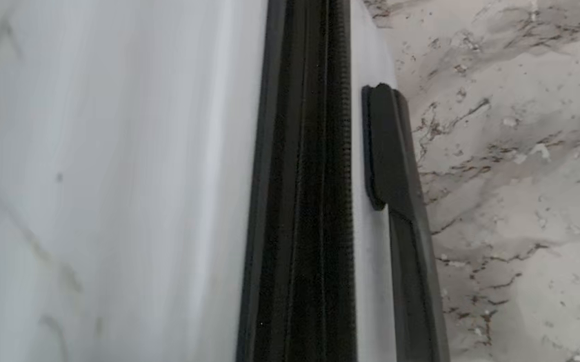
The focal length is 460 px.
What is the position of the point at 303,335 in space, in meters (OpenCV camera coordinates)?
(0.003, 0.038, 0.129)

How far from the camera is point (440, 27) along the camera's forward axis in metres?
0.26

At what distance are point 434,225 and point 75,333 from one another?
19.1 cm

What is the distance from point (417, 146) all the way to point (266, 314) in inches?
6.35

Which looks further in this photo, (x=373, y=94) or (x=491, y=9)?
(x=491, y=9)

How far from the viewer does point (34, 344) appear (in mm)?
85

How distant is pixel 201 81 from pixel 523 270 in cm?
17.8

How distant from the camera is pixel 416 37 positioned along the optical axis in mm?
267

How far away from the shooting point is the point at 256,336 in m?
0.12

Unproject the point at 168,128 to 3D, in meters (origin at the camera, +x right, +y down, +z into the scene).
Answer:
(-0.029, -0.012, 0.109)

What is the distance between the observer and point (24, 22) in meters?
0.08

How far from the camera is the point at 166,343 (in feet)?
0.34

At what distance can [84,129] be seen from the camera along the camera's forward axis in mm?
92

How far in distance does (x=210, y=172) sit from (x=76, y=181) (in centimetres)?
3.4

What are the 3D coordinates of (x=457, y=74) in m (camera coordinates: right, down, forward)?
(0.091, -0.056, 0.253)

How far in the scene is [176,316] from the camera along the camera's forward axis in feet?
0.35

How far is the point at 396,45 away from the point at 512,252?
0.12m

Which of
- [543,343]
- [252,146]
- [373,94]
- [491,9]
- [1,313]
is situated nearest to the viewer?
[1,313]

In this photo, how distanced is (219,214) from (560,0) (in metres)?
0.22

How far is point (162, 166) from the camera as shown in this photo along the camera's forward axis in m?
0.11

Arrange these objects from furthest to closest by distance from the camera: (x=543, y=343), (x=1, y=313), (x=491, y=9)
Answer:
(x=491, y=9) → (x=543, y=343) → (x=1, y=313)

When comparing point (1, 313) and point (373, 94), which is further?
point (373, 94)

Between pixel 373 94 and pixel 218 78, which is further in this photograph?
pixel 373 94
